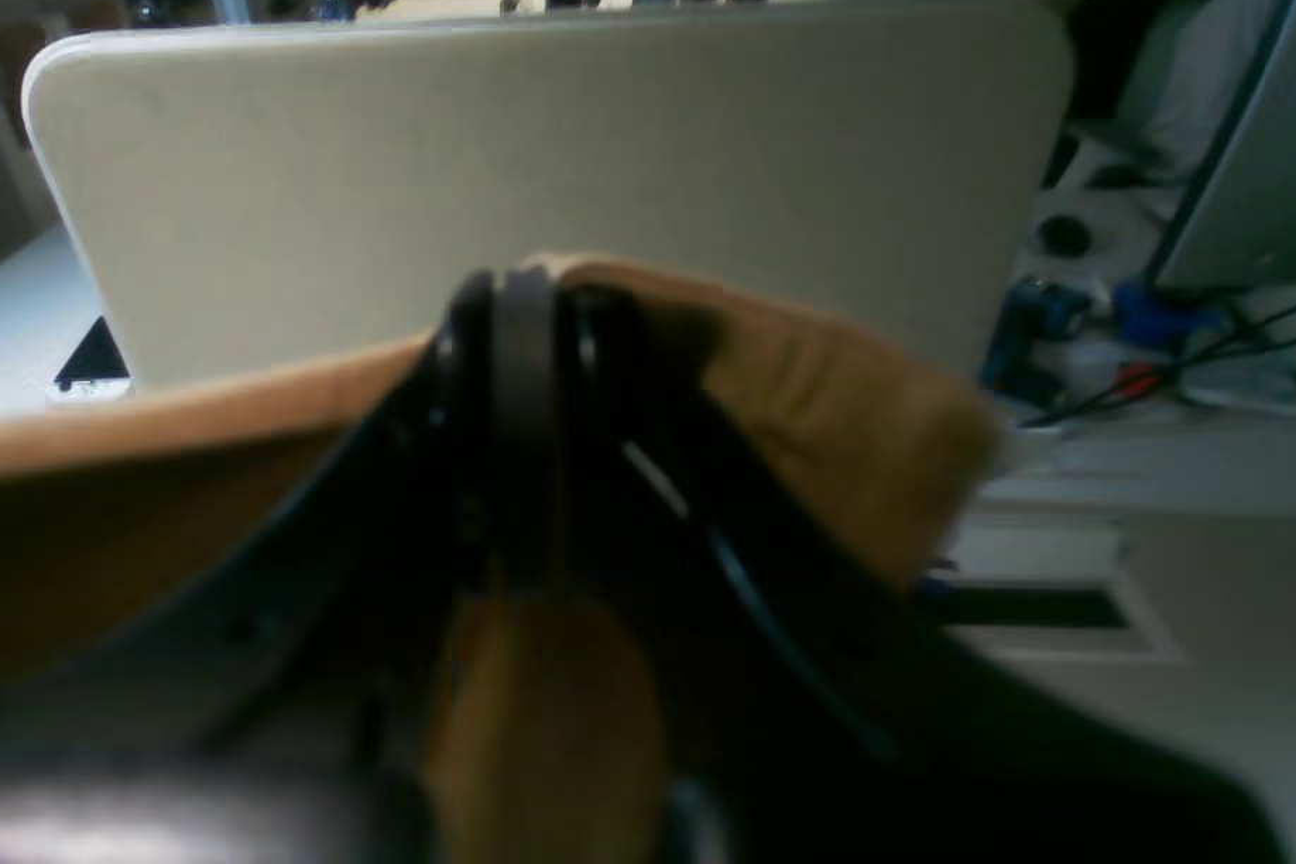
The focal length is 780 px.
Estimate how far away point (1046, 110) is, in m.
0.53
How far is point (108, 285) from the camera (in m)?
0.64
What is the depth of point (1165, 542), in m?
0.72
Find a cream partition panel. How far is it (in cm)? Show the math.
Position in the image: (558, 144)
Edges: (53, 196), (1037, 186)
Apparent size = √((1037 - 53)² + (196 - 186)²) = 984 px
Actual size ≈ 73.7 cm
Depth = focal length × actual size / apparent size = 780 × 73.7 / 984 = 58.4 cm
